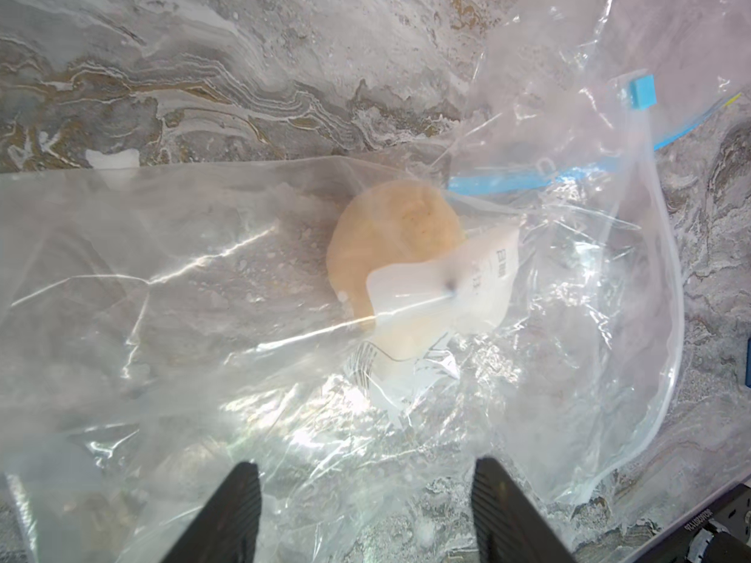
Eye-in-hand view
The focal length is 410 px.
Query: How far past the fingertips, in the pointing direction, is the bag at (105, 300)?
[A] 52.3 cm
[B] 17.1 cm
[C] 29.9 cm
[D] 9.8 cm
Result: [D]
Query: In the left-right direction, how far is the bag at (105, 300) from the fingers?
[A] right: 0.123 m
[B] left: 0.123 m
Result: [B]
